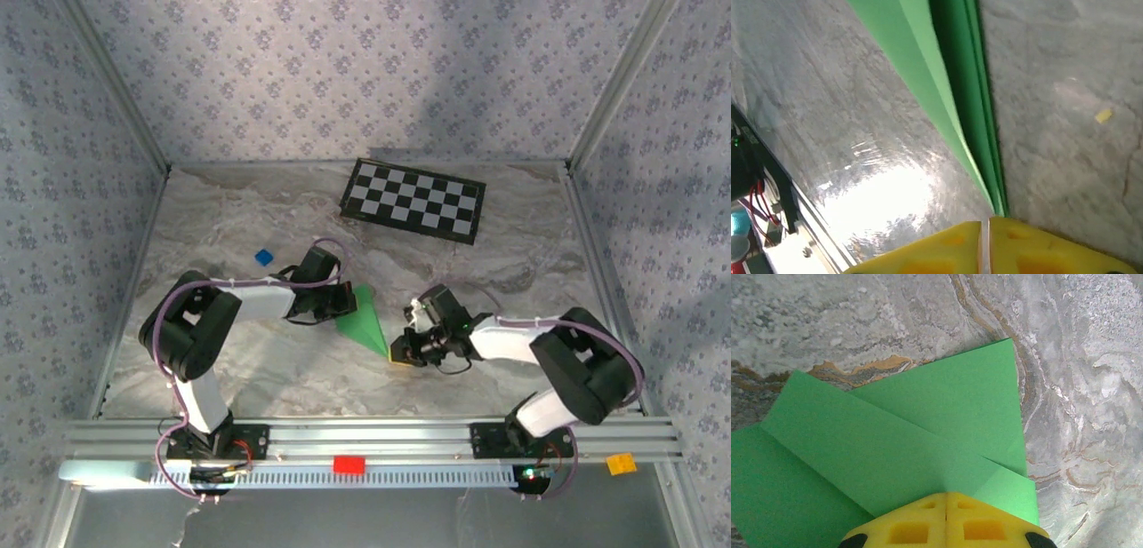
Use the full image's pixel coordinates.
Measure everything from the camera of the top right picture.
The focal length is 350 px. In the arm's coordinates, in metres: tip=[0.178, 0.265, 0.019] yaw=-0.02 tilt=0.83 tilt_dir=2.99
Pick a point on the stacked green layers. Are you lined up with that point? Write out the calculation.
Stacked green layers: pixel (936, 40)
Going straight down, the gripper lands at: (1003, 224)
Gap right in the image ≈ -0.021 m
Gap up in the image ≈ 0.050 m
Image right, in the arm's axes = (cos(yaw), sin(yaw)) = (cos(-0.02), sin(-0.02)) = (1.000, -0.020)
Image up, in the arm's axes = (-sin(yaw), cos(yaw)) = (0.020, 1.000)
Move = gap right · image right + gap up · image up = -0.021 · (1.000, -0.020) + 0.050 · (0.020, 1.000) = (-0.020, 0.050) m
Goal = tip + move = (0.178, 0.265) + (-0.020, 0.050) = (0.158, 0.315) m
Length of the move = √((-0.020)² + 0.050²) = 0.054 m
Lined up (within 0.02 m)? 0.054 ≥ 0.02, so no
